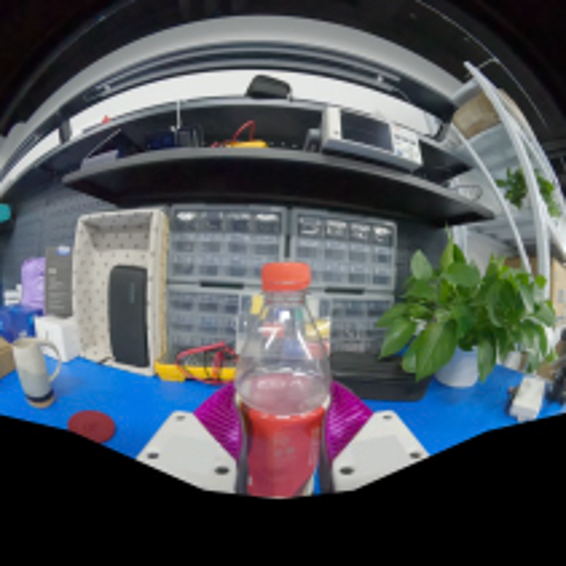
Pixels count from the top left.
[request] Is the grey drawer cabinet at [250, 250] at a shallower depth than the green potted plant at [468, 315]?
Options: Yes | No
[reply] No
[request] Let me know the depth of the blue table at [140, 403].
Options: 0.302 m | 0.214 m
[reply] 0.302 m
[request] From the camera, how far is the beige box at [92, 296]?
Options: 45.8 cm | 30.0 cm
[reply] 45.8 cm
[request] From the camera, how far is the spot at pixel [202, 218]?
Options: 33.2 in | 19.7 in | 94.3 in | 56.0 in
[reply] 19.7 in
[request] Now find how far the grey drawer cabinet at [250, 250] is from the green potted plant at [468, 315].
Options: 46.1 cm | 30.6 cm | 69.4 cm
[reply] 46.1 cm
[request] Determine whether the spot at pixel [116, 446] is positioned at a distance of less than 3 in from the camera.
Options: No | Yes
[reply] No
